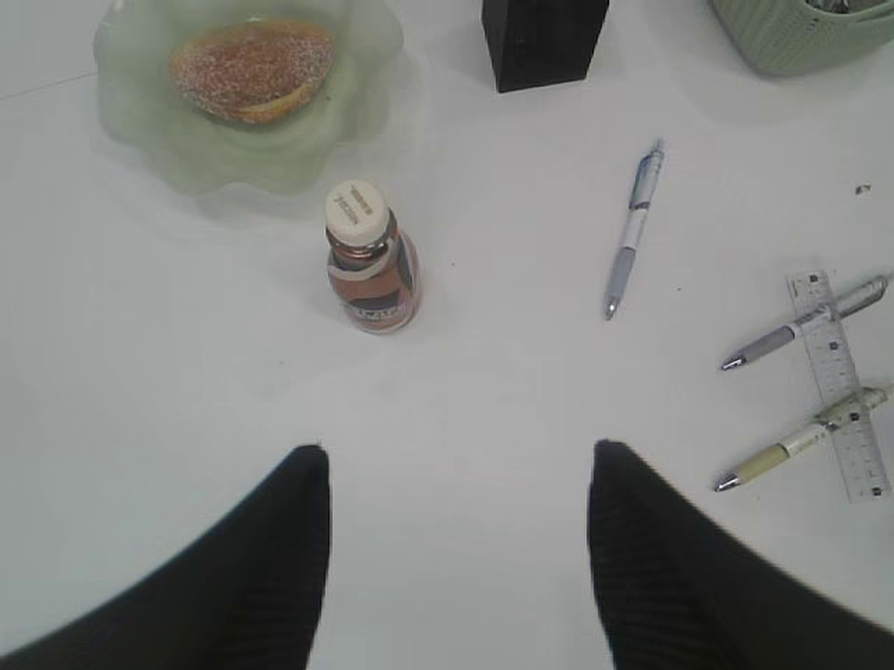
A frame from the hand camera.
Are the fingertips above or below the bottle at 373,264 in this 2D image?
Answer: below
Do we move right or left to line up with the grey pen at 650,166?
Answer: right
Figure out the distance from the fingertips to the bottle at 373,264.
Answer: about 26.7 cm
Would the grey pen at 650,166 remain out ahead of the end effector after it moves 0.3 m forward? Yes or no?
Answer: yes
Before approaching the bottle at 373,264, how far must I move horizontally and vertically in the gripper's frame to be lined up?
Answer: left by 4.5 cm, down by 3.9 cm
